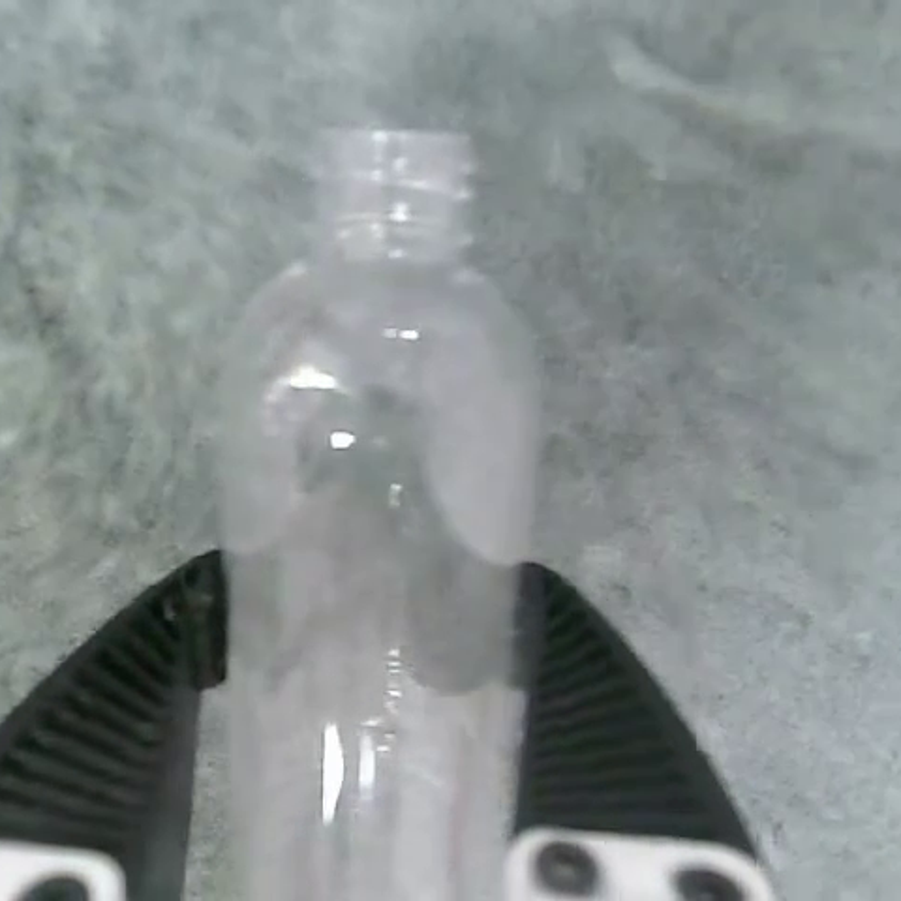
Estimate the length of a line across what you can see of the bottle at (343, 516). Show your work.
Real size ≈ 5.3 cm
Opposite edges: (222, 516), (532, 516)
Size in pixels = 532 - 222 = 310 px
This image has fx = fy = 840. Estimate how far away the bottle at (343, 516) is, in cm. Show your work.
Depth = focal length × real size / size in pixels = 840 × 5.3 / 310 = 14.4 cm
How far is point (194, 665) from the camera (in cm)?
11.1
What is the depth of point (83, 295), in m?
0.135
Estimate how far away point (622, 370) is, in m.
0.147
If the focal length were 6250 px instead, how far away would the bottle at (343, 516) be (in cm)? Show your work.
Depth = focal length × real size / size in pixels = 6250 × 5.3 / 310 = 106.9 cm
